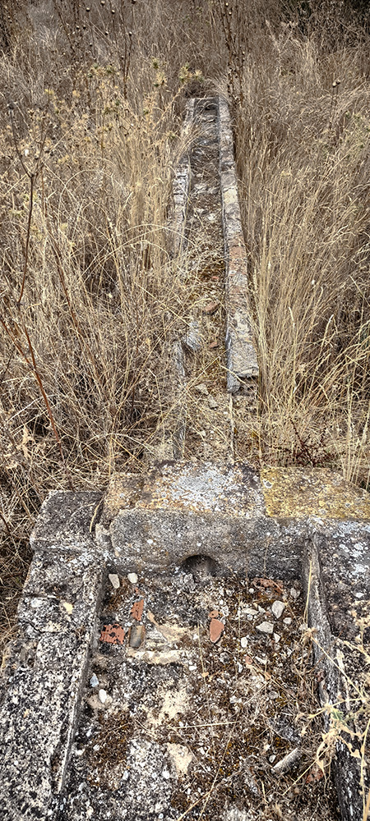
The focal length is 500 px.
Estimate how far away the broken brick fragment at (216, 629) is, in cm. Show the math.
Edges: (218, 619), (213, 643)
Real size ≈ 8.8 cm
Size in the image = √((218 − 213)² + (643 − 619)²) = 25 px
Depth = focal length × real size / size in the image = 500 × 8.8 / 25 = 176.0 cm
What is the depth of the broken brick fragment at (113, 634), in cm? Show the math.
Edges: (100, 634), (124, 634)
Real size ≈ 8.7 cm
Size in the image = 124 − 100 = 24 px
Depth = focal length × real size / size in the image = 500 × 8.7 / 24 = 181.2 cm
